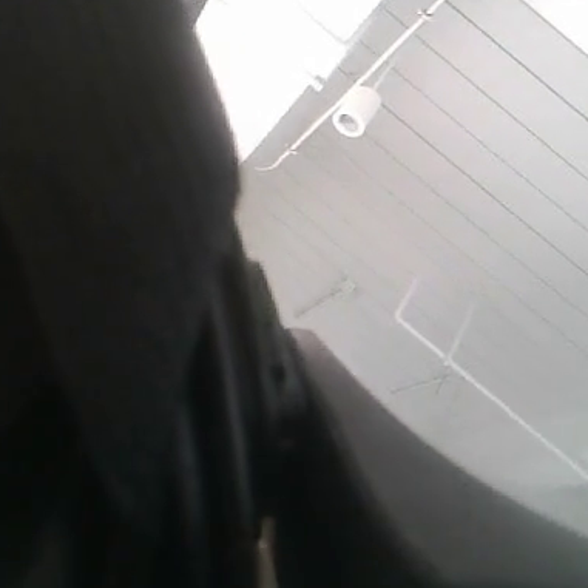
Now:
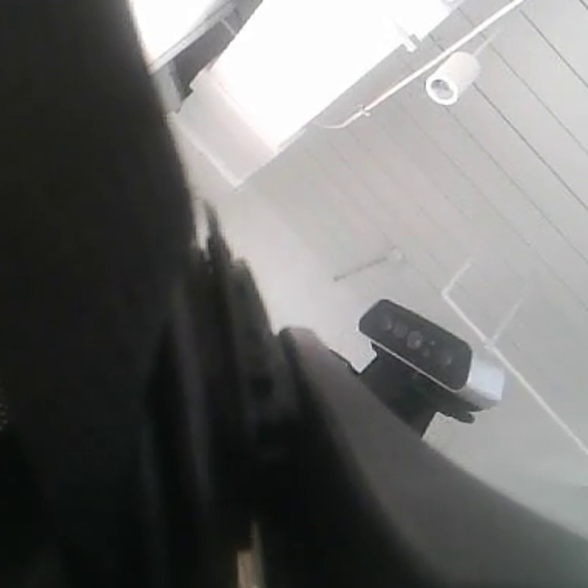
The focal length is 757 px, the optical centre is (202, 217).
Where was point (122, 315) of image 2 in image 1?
moved
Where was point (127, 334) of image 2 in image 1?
moved
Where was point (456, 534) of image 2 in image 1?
on the gripper
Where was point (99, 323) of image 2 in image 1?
moved
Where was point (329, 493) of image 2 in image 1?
on the gripper
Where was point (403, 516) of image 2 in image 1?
on the gripper
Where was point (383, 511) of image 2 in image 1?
on the gripper
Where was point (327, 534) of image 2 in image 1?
on the gripper
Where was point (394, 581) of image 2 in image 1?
on the gripper
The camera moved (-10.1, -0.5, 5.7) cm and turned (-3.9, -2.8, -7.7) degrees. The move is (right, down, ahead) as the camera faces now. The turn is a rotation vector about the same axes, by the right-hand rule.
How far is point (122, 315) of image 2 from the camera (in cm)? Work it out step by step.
Same point in image 1: it moved, so can't triangulate
Estimated depth ≈ 7.6 cm
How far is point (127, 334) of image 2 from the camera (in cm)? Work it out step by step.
Same point in image 1: it moved, so can't triangulate
Estimated depth ≈ 7.7 cm
